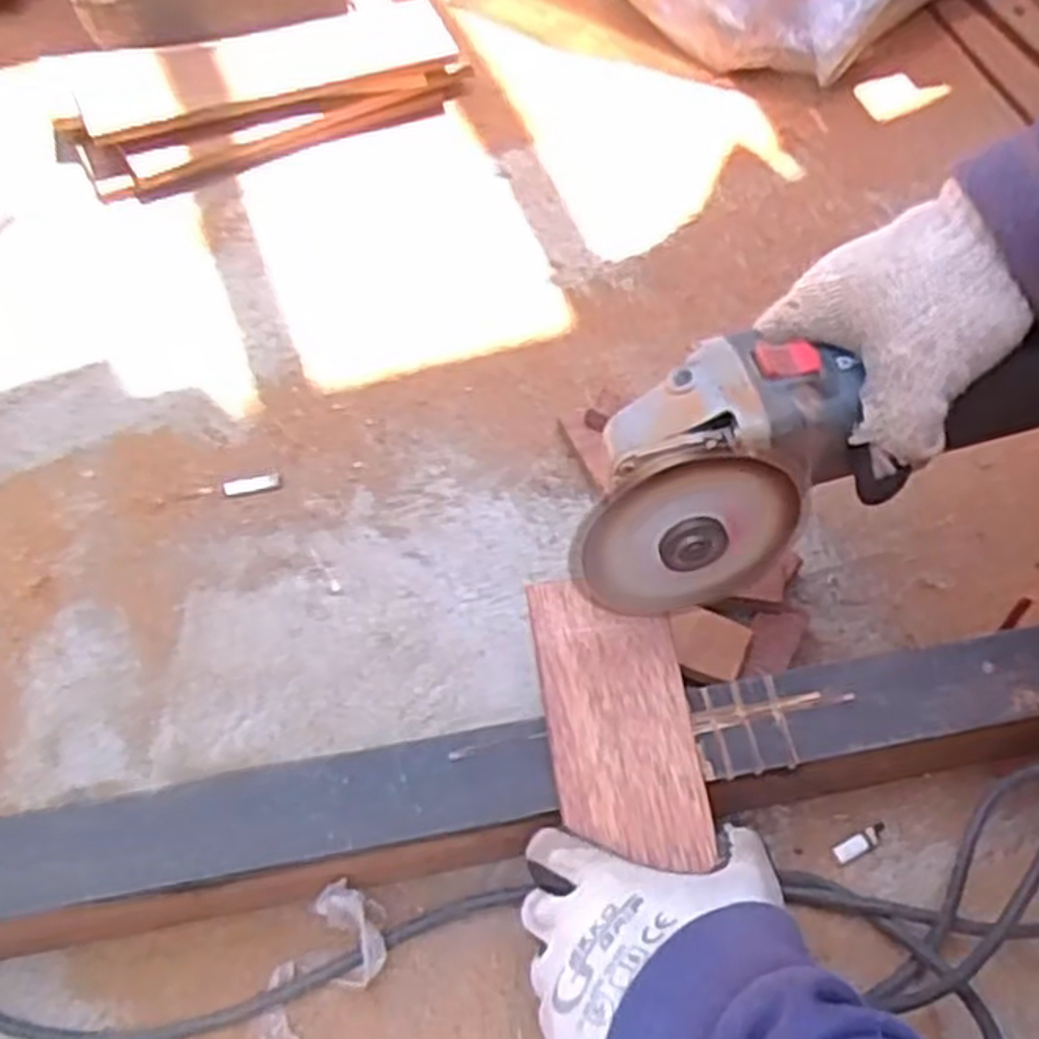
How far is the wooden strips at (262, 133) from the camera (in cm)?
70.7
